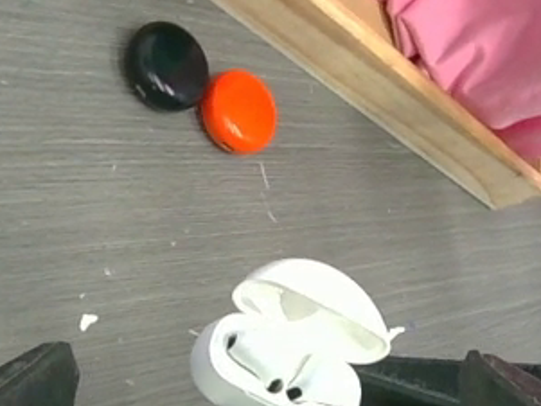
Q1. Camera-to-spot at pixel (473, 281) range?
Options: 2439 mm | 579 mm | 1188 mm | 282 mm
A1. 579 mm

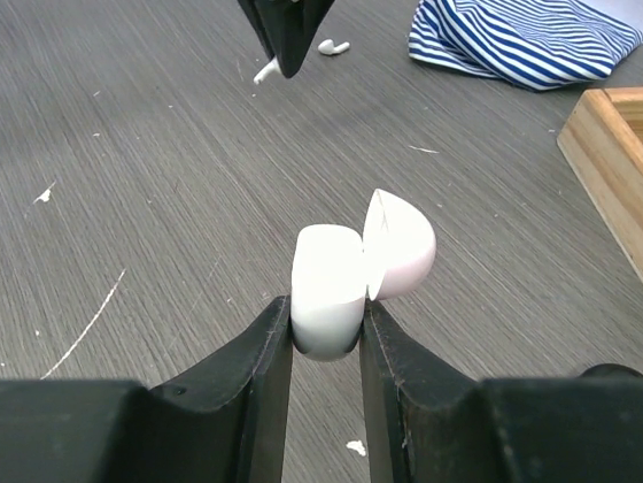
Q2. Camera-to-spot at pixel (314, 372) range?
Options: 258 mm | 86 mm | 447 mm | 149 mm
A2. 258 mm

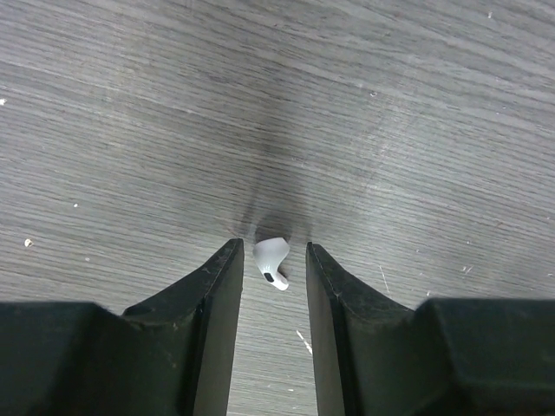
Q3. Camera-to-spot at pixel (229, 405) range?
Options: 1441 mm | 426 mm | 783 mm | 231 mm
A3. 231 mm

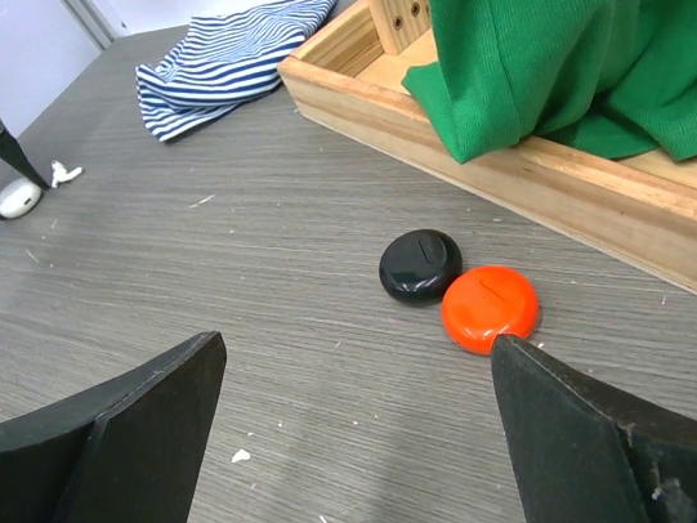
Q4. Camera-to-spot at pixel (264, 49) range?
Options: 500 mm | 236 mm
A4. 500 mm

